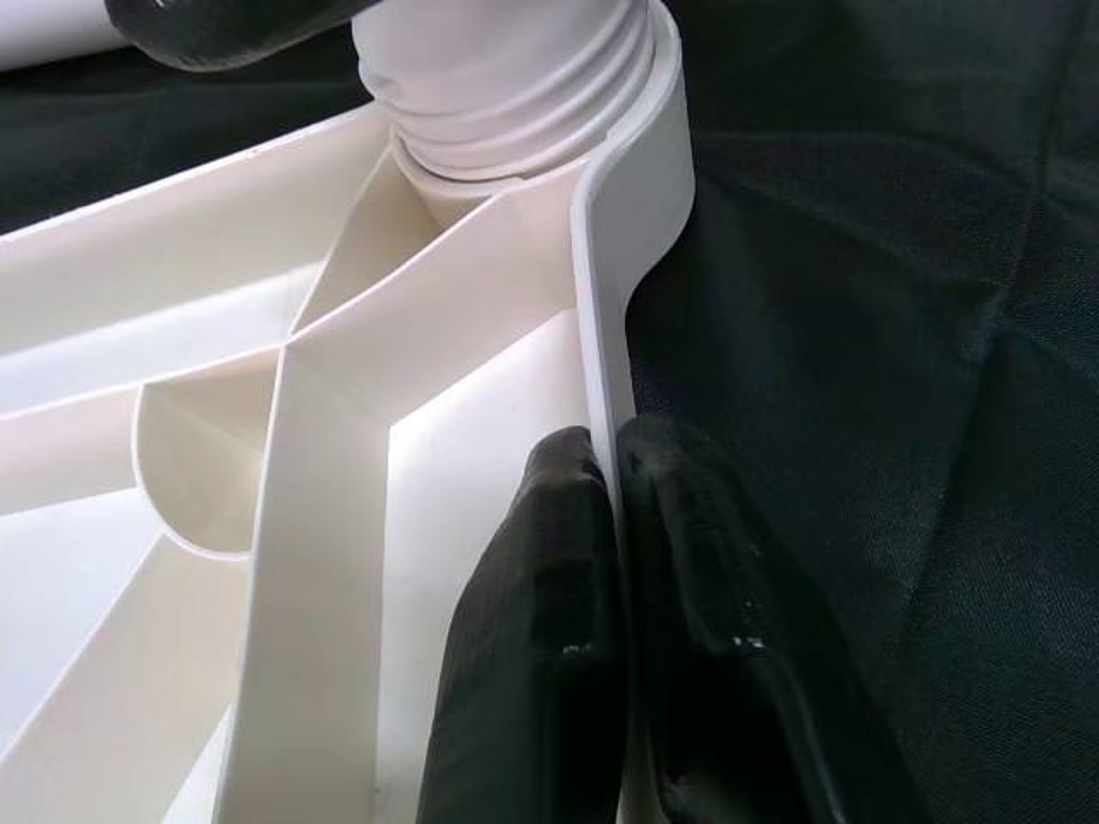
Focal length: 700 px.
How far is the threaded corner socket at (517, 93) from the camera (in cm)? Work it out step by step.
True span: about 4.3 cm
Edges: (371, 93), (619, 93)
Apparent span = 619 - 371 = 248 px
Depth = focal length * true span / apparent span = 700 * 4.3 / 248 = 12.1 cm
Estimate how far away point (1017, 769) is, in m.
0.094
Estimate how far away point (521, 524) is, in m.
0.071
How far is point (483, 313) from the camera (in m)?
0.146
